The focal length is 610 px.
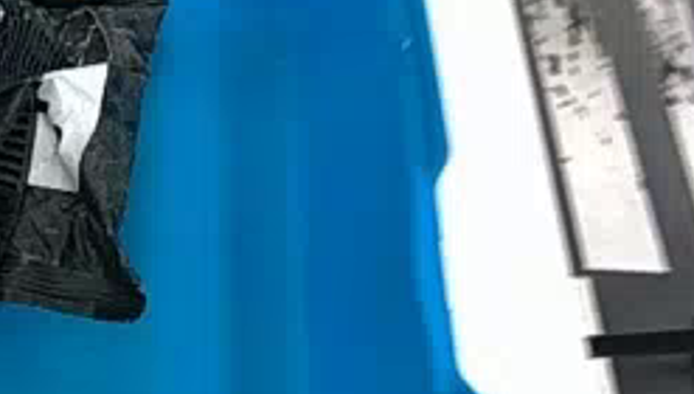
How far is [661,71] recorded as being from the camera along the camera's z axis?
2.375 m

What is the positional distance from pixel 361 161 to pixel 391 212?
1.07 inches

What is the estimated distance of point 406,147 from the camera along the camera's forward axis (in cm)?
24.4

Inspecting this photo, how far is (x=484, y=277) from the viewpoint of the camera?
353 millimetres

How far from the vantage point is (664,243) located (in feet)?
6.641

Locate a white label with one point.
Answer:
(68, 122)

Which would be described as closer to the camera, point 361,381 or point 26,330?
point 26,330

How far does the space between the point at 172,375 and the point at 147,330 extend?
2.0 centimetres

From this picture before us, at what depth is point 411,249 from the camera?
0.772 ft

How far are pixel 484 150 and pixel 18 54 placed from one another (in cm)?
29.4

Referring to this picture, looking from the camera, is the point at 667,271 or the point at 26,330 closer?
the point at 26,330

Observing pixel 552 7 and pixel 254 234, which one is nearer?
pixel 254 234

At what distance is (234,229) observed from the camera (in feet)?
0.864

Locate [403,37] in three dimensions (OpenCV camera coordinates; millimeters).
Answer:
(23, -67, 256)

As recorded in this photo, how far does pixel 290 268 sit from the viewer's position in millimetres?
267

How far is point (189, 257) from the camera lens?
249 millimetres

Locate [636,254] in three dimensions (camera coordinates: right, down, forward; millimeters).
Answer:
(825, 161, 1911)

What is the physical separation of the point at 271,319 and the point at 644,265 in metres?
1.884
